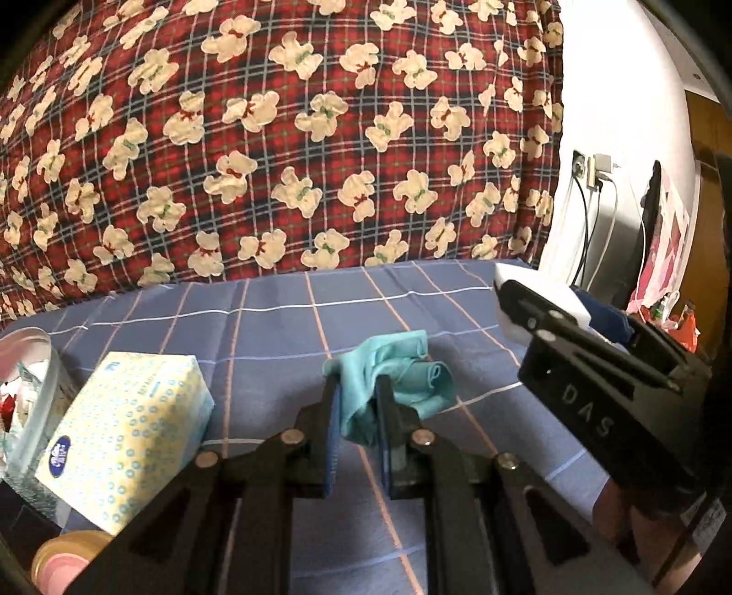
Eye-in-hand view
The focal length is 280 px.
Question: What's the distance between the bed at column 275, row 330 and the spot at pixel column 412, row 284?
Answer: Approx. 20.8 centimeters

Question: What's the distance between the spot at pixel column 301, row 259 and the teal cloth at column 403, row 380?
Answer: Approx. 34.3 centimeters

Question: What's the distance between the spot at pixel column 252, row 372 and the spot at pixel column 165, row 291?
Answer: Approx. 24.5 centimeters

Question: What's the distance between the spot at pixel column 294, row 392 and the spot at pixel column 460, row 351?
Answer: Approx. 16.5 centimeters

Question: Can you tell me whether the bed at column 275, row 330 or the teal cloth at column 403, row 380 is closer to the camera?
Answer: The teal cloth

Question: From where this photo was taken, how far away is the spot at pixel column 165, row 291?
Answer: Approx. 34.7 centimeters

Question: camera to the spot at pixel column 460, row 351 distance pls
Answer: Approx. 26.7 centimeters

